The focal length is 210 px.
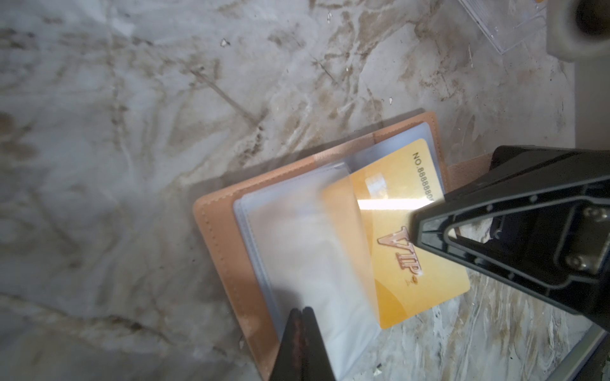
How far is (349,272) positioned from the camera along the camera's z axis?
0.352ft

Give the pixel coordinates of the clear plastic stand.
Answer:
(505, 32)

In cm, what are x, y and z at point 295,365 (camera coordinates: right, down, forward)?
(-0.2, 4.7, 6.5)

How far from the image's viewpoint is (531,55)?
0.232 metres

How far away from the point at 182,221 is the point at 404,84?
15.5 cm

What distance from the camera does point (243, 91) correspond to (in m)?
0.098

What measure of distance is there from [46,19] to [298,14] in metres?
0.098

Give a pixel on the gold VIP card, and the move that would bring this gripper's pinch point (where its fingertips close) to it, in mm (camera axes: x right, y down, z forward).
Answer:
(396, 283), offset (50, -8, 19)

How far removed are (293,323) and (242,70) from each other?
104mm

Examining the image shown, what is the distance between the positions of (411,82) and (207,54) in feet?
0.430

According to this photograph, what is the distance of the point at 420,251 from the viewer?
113 millimetres

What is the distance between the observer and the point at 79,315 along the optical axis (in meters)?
0.072

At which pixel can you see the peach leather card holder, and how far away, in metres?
(224, 237), 0.089 metres

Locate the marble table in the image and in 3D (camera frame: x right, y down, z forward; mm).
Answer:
(115,132), at (-67, -22, 78)

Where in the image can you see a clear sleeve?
[307,257]

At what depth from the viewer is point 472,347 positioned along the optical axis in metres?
0.170

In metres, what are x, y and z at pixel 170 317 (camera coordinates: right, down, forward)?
(-0.051, 0.043, 0.083)

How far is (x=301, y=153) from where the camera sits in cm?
11.0

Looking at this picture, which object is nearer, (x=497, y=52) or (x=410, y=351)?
(x=410, y=351)

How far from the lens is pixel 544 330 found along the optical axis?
226 millimetres

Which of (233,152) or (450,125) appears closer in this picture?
(233,152)
